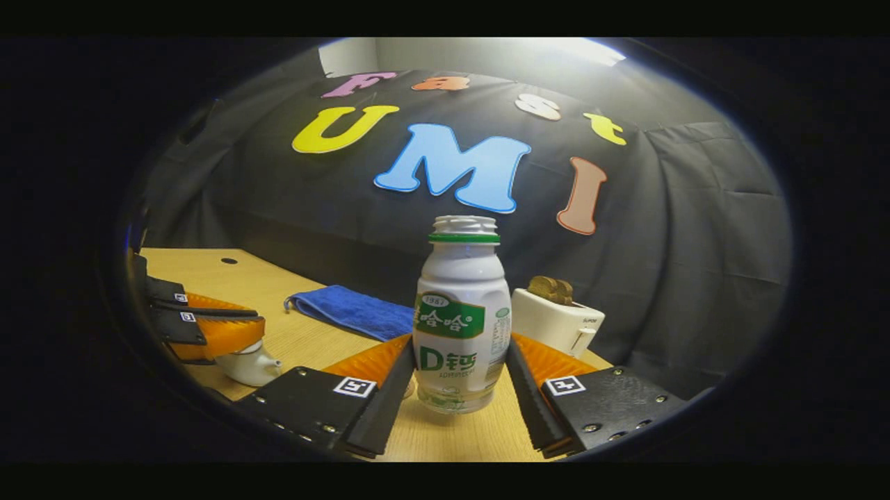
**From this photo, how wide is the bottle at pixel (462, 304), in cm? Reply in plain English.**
My estimate is 5.4 centimetres.

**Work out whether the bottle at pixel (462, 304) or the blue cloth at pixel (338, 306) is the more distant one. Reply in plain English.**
The blue cloth, it's more distant.

